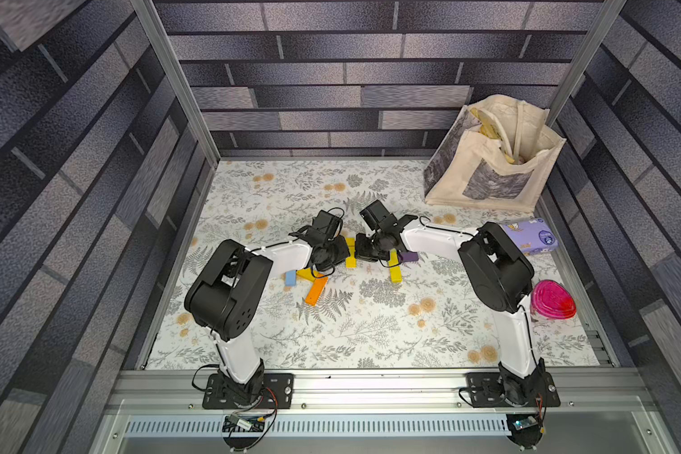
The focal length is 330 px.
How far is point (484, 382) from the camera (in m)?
0.763
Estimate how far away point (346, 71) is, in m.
1.008
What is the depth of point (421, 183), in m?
1.164
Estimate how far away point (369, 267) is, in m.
0.960
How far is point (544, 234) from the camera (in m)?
0.959
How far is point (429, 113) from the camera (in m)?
1.129
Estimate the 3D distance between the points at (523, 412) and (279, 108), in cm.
107.3
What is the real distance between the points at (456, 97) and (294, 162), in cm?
61.6
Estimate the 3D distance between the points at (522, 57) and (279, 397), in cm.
112.2
